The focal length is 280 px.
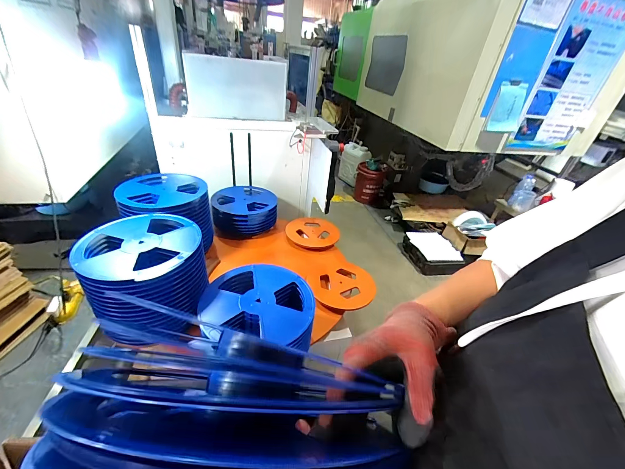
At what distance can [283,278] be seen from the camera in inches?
35.94

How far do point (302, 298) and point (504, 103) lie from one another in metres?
1.887

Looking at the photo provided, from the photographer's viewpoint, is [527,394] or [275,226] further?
[275,226]

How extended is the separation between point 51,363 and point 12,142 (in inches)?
25.81

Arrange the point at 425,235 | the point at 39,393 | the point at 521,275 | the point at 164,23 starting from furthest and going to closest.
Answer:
the point at 425,235, the point at 164,23, the point at 39,393, the point at 521,275

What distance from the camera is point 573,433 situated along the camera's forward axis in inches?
6.34

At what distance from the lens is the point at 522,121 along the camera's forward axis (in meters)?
1.910

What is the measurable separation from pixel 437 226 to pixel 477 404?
2461 millimetres

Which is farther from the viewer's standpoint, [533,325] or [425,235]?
[425,235]

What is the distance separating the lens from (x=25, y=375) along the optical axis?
31.60 inches

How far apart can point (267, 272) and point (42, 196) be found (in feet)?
2.519

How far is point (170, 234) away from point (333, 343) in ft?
2.247

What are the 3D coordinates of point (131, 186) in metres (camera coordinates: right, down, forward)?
(-0.699, -0.185, 1.080)

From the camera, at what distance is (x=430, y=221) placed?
2555 millimetres

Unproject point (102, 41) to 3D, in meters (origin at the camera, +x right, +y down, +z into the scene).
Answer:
(-0.983, -0.907, 1.310)

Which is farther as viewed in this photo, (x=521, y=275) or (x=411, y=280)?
(x=411, y=280)

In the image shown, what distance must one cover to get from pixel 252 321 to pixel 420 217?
211.0 centimetres

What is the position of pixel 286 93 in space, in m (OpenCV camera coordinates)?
(-0.138, -0.760, 1.505)

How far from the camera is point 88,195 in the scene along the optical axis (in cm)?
205.5

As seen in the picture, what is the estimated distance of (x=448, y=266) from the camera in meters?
2.064

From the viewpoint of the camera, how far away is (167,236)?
86.8 cm

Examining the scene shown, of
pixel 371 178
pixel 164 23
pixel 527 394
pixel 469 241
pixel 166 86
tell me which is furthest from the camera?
pixel 371 178

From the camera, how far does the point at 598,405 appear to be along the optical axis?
15.2 cm
